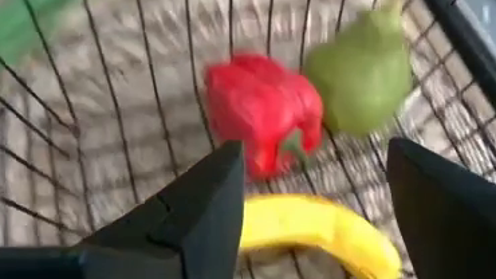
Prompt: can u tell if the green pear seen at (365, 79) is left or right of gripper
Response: My answer: right.

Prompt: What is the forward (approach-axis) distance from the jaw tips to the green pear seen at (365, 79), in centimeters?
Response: 16.7 cm from the fingertips.

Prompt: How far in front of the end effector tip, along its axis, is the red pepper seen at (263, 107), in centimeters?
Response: Estimated 14.2 cm.

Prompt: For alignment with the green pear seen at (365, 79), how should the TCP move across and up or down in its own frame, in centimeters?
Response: Move 4.3 cm right and 4.3 cm down.

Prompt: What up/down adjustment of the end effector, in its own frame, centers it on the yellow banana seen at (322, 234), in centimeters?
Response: You'd move 9.2 cm down.

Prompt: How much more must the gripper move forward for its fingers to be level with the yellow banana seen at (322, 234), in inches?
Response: Approximately 3.1 in.

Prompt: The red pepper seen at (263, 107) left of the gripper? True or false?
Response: True

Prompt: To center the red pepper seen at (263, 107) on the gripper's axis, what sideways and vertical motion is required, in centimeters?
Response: Move 2.2 cm left and 5.2 cm down.

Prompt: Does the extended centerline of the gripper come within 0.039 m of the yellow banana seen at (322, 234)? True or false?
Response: False

